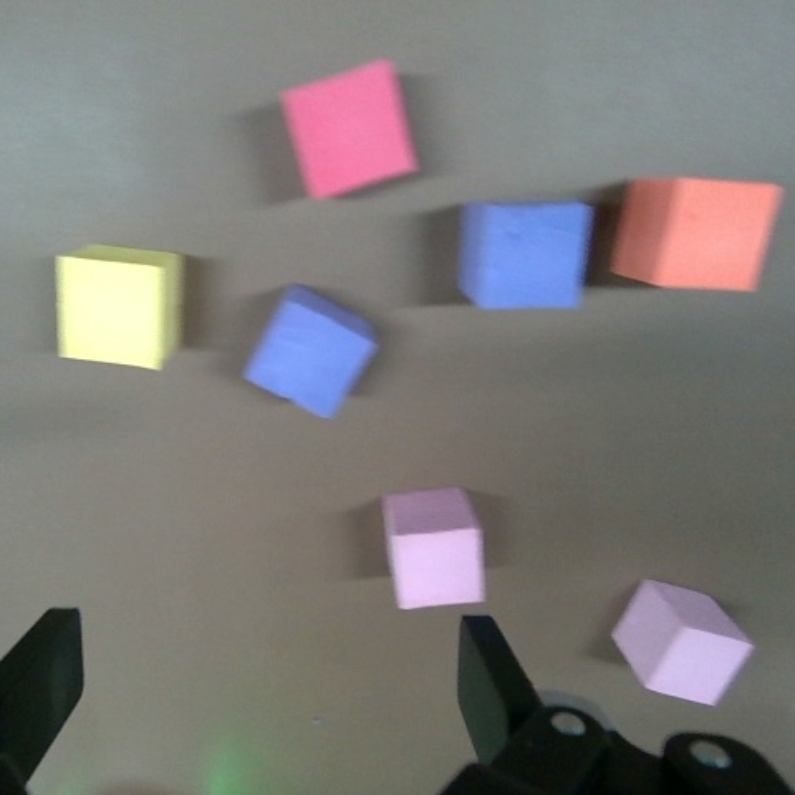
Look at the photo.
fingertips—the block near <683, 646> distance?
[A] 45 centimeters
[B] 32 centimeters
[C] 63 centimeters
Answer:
[A] 45 centimeters
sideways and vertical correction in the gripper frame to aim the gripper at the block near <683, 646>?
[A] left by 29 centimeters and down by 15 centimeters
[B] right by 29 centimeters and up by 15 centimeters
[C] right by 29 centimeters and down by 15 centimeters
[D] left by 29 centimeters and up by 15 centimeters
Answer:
[C] right by 29 centimeters and down by 15 centimeters
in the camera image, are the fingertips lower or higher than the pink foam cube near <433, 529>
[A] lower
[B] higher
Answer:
[A] lower
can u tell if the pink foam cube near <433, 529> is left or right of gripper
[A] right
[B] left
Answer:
[A] right
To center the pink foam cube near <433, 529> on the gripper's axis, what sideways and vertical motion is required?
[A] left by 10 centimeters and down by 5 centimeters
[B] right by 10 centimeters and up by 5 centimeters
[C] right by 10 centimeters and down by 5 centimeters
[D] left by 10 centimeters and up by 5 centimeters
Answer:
[C] right by 10 centimeters and down by 5 centimeters
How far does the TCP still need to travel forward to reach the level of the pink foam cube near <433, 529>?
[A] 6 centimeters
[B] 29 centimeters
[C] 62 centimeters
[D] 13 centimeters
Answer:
[B] 29 centimeters
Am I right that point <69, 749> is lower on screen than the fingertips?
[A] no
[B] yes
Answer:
[B] yes
